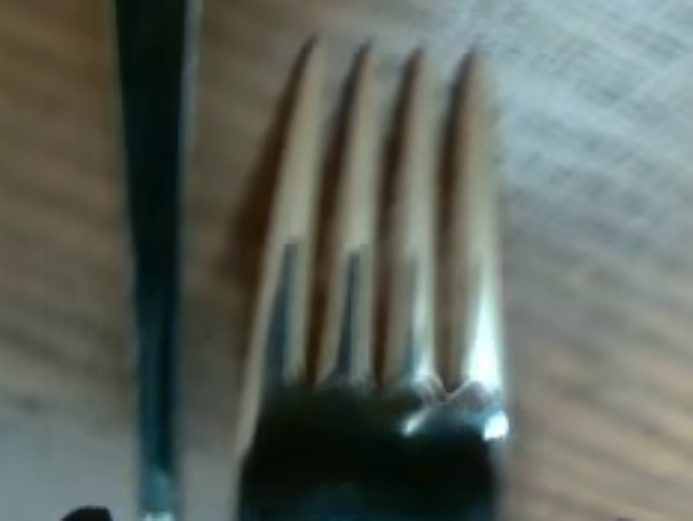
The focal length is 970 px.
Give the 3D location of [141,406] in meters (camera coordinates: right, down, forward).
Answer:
(-0.023, 0.016, 0.112)

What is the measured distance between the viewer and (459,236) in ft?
0.353

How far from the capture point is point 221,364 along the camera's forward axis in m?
0.111

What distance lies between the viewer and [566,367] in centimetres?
11.3

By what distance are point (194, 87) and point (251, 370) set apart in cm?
3.2

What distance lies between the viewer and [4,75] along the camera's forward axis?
0.328 feet

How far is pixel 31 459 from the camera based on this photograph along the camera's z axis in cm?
11.3

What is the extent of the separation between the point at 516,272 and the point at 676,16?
1.29 inches

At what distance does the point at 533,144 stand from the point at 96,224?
1.90 inches

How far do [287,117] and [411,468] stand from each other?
0.137 ft

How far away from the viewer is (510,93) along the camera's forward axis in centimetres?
10.3

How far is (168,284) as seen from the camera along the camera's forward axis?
108 mm

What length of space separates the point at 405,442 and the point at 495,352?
1.4 cm

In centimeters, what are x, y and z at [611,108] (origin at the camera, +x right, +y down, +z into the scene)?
(2.9, -1.7, 10.5)

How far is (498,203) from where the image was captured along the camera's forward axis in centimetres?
10.7

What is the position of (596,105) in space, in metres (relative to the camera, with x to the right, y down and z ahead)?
(0.027, -0.017, 0.104)

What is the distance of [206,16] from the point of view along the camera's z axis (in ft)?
0.327
